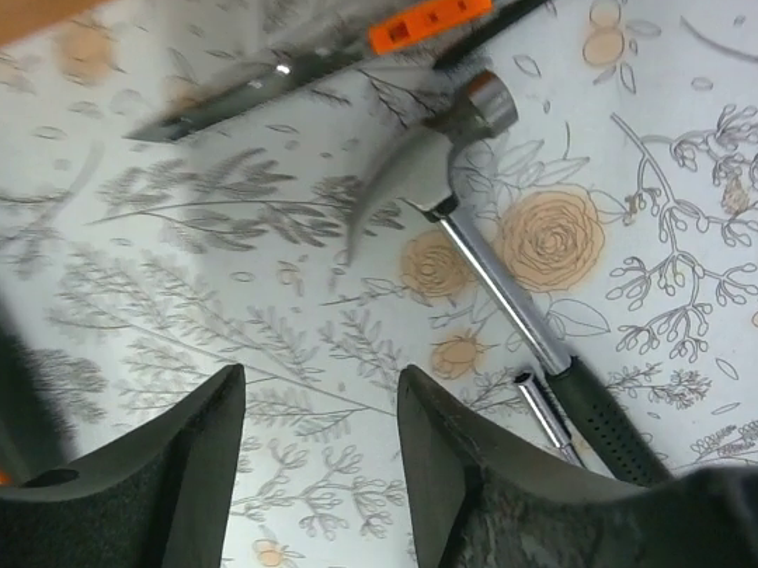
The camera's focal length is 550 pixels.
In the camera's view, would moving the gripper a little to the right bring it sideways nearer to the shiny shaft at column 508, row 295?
yes
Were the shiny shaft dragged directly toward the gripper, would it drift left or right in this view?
left
